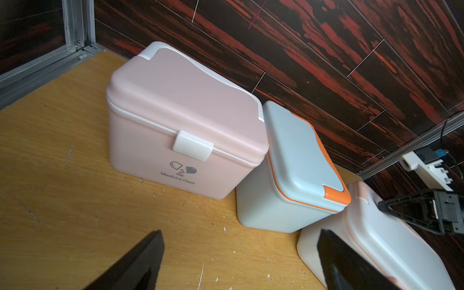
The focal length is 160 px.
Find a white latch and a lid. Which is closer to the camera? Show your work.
White latch: at (191, 145), depth ≈ 20.7 cm
Lid: at (308, 180), depth ≈ 24.1 cm
Depths: 20.7 < 24.1
Closer to the camera: white latch
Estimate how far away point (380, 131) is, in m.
0.653
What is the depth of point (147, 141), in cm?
21.4
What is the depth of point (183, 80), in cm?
22.8
